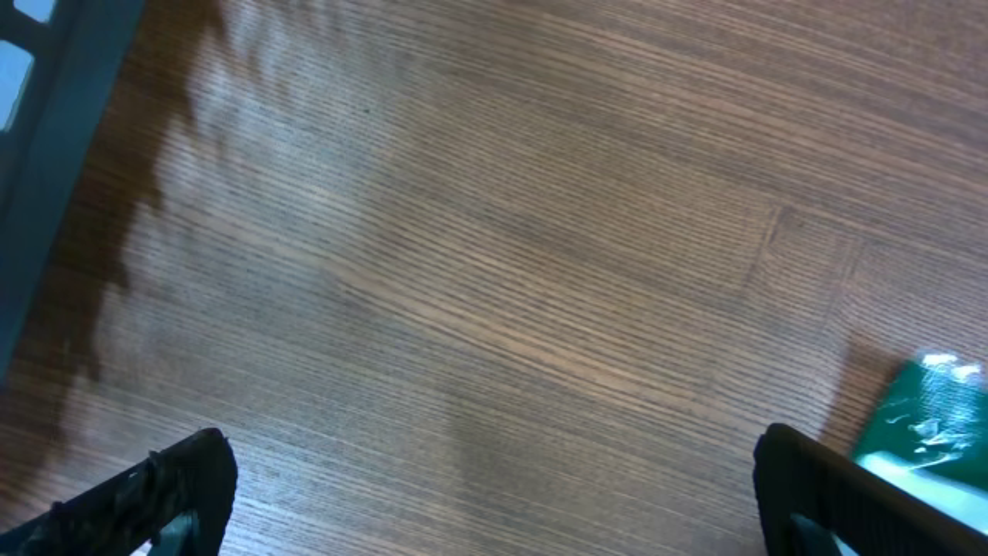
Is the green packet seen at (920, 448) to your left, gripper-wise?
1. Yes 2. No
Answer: 2. No
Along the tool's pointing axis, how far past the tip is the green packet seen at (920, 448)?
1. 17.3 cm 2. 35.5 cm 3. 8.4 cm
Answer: 3. 8.4 cm
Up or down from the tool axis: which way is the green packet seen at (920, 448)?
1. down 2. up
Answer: 1. down
